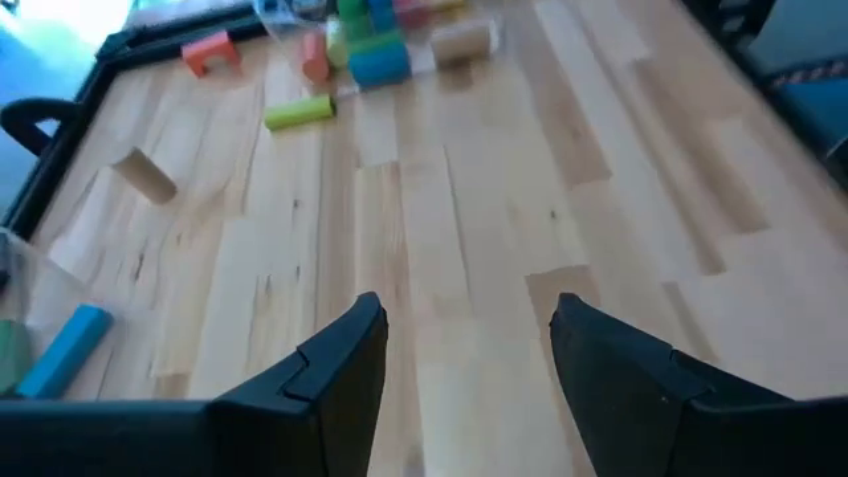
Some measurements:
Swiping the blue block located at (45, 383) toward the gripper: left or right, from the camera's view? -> Right.
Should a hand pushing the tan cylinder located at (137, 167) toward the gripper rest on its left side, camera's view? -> Yes.
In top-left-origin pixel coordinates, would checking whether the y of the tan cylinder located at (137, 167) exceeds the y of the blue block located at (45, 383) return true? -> No.
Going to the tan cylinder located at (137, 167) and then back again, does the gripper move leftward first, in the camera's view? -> Yes.
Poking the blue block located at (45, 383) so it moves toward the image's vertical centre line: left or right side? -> Left.
